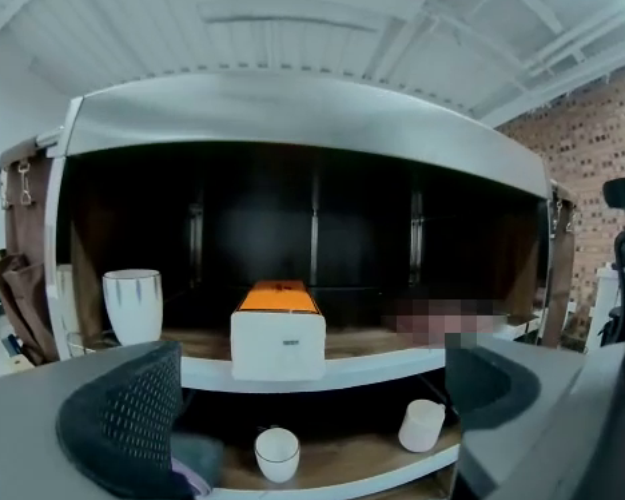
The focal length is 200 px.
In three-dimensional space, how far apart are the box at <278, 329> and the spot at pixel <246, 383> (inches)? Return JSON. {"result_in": 3.4}
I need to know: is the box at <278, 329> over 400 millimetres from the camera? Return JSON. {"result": false}
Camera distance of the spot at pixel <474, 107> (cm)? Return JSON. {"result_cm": 214.3}
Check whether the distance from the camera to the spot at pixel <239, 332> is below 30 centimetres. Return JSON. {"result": true}
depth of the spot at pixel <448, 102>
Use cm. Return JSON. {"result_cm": 219.7}
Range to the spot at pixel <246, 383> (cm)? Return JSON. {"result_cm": 20.0}
